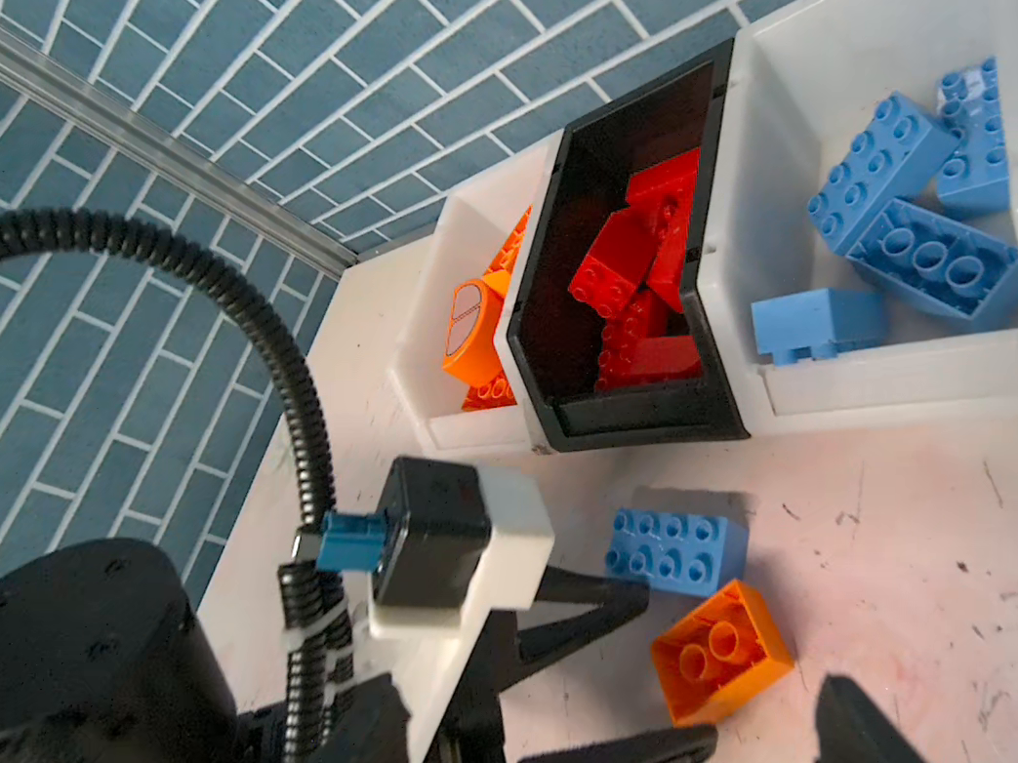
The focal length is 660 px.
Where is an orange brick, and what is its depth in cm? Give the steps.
Location: (723, 654)
Opposite edges: (665, 695), (771, 619)
Size in the image = √((771 - 665)² + (695 - 619)²) = 130 px
Real size ≈ 5.3 cm
Distance from the camera = focal length × real size / size in the image = 660 × 5.3 / 130 = 26.9 cm
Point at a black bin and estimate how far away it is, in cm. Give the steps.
Location: (665, 117)
Opposite edges: (616, 99), (630, 444)
Size in the image = √((630 - 616)² + (444 - 99)²) = 345 px
Real size ≈ 18.6 cm
Distance from the camera = focal length × real size / size in the image = 660 × 18.6 / 345 = 35.6 cm
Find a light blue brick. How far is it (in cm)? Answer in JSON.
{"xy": [899, 153], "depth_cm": 28.6}
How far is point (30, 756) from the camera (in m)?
0.15
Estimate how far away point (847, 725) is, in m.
0.08
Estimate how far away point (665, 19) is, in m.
0.43
